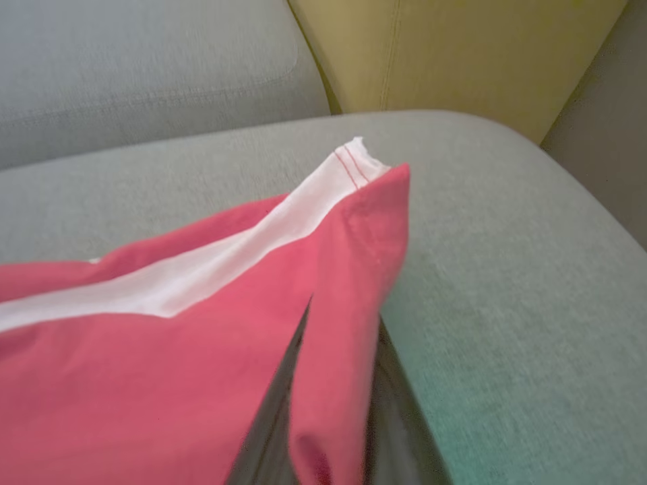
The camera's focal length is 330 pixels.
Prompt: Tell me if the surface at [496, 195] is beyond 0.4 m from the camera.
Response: no

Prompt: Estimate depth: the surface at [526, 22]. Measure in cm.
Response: about 32.6 cm

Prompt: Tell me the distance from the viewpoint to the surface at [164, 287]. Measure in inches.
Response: about 6.0 in

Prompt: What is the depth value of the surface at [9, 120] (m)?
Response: about 0.331 m

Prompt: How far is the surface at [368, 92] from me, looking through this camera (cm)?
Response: about 40.8 cm

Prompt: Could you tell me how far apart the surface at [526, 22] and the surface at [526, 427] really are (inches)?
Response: about 14.7 in

